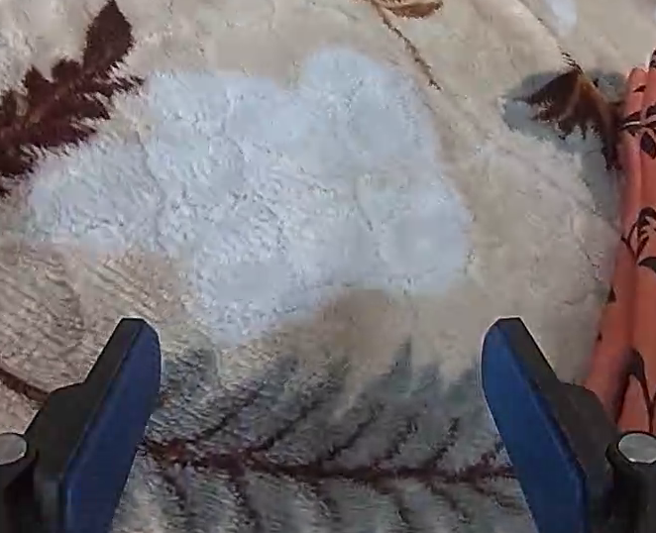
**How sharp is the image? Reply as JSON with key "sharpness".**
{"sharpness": "slightly soft"}

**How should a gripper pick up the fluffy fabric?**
Pinch a raised fold of it gently between the jaws and lift slowly.

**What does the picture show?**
A gripper's two open jaws are over a fluffy patterned fabric, with an orange patterned cloth at the right edge.

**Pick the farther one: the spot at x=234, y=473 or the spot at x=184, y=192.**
spot at x=184, y=192

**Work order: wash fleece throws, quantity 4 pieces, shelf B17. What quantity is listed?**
4 pieces

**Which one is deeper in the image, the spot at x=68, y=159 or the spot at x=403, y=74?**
spot at x=403, y=74

